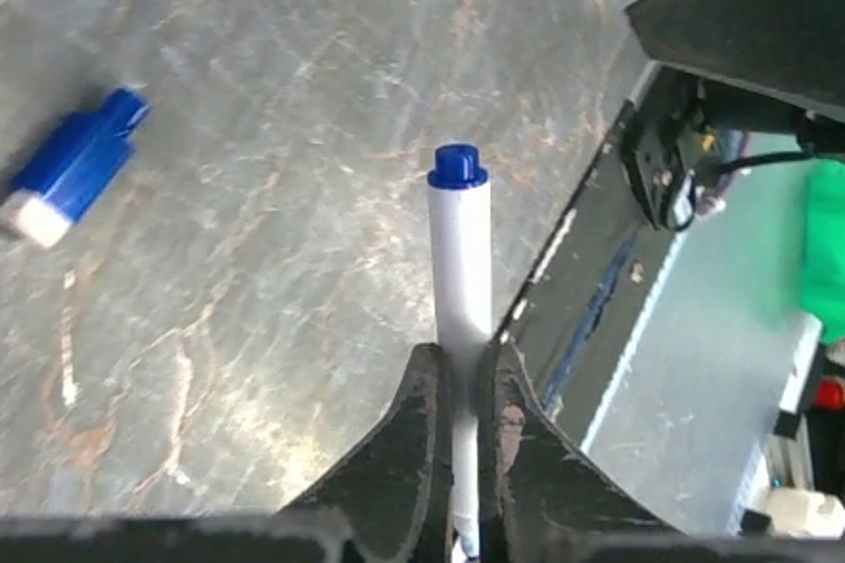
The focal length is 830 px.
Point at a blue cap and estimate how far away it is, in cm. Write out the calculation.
Position in the image: (68, 173)
Edge pixels: (44, 201), (133, 95)
Apparent size = sqrt((133 - 44)^2 + (201 - 95)^2) = 138 px
Actual size: about 3.2 cm
Distance from the camera = focal length * actual size / apparent size = 830 * 3.2 / 138 = 19.2 cm
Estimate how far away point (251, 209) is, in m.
0.239
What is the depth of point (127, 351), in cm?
21.3
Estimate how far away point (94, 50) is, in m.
0.193
